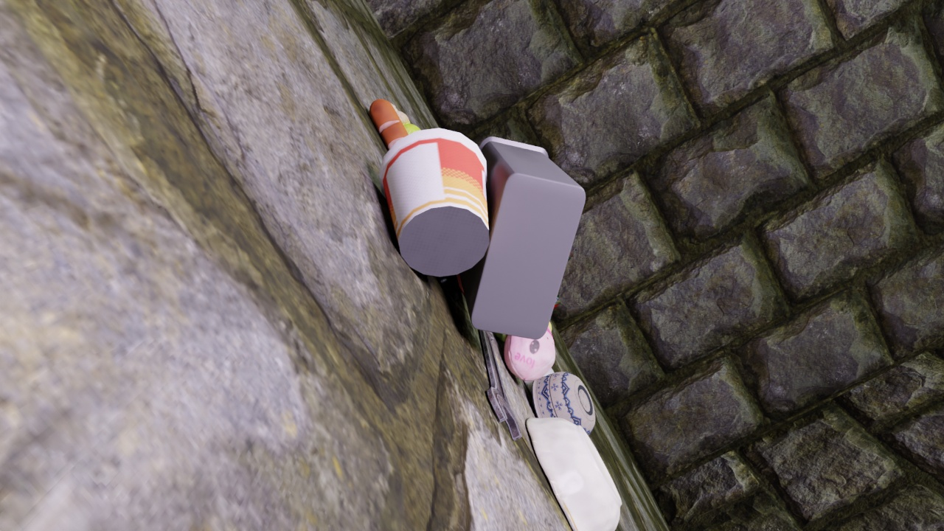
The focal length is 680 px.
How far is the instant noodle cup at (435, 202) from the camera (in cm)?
73.5
